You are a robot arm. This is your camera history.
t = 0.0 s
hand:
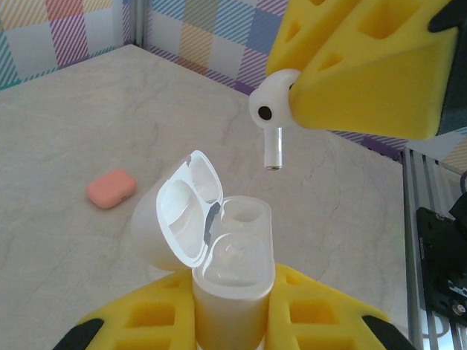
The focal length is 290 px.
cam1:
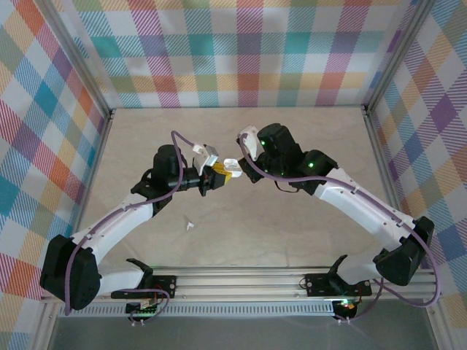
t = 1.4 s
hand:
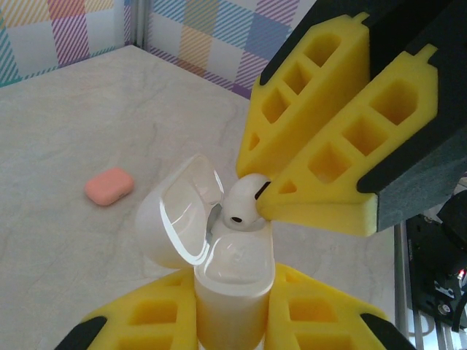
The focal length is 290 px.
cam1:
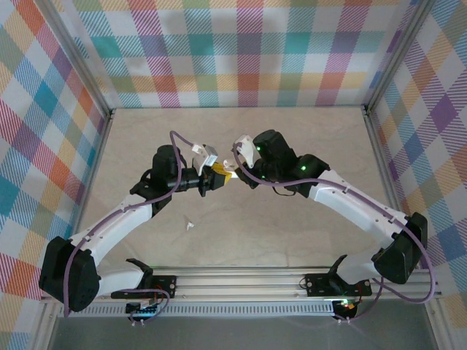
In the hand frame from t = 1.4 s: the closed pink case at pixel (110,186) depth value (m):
0.373
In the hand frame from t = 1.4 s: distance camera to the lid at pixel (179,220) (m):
0.076
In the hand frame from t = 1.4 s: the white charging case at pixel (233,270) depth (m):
0.074
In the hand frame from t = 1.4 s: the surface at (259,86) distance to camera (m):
0.106
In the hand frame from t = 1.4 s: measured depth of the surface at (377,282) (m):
0.397
